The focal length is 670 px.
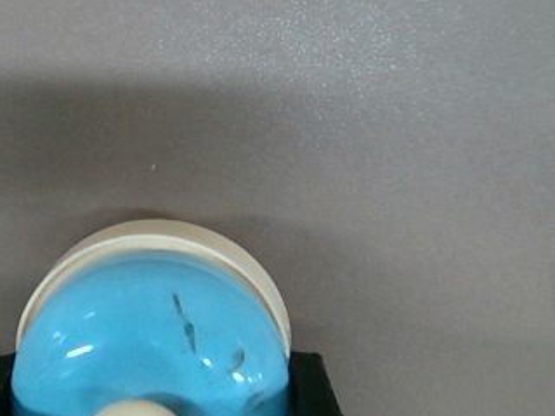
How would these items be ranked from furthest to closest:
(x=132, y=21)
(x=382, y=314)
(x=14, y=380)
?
(x=382, y=314)
(x=132, y=21)
(x=14, y=380)

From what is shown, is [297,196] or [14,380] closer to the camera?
[14,380]

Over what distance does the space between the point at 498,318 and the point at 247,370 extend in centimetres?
9.6

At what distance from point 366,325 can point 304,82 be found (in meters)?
0.070

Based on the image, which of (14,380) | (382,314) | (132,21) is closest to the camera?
(14,380)

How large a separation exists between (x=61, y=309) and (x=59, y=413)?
0.019 meters

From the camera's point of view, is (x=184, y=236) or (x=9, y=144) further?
(x=9, y=144)

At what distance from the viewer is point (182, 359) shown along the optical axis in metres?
0.126

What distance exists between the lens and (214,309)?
5.17 inches

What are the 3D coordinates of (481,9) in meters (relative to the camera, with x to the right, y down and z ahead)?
(0.054, -0.054, 0.183)

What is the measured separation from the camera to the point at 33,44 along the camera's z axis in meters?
0.169

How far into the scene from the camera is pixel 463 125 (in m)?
0.188

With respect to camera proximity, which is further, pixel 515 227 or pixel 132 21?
pixel 515 227

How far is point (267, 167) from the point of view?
183 mm

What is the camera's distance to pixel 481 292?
19.7cm

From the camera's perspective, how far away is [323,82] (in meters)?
0.181

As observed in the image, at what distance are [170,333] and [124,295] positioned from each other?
12 mm

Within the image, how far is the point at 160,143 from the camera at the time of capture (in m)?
0.178

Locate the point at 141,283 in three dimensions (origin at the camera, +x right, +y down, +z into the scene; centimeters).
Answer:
(-2.7, 1.4, 13.0)

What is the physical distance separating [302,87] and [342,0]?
2.5cm

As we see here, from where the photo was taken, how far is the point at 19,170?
6.90 inches

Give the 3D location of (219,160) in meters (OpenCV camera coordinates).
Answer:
(-0.016, -0.013, 0.181)

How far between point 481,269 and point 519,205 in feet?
0.067
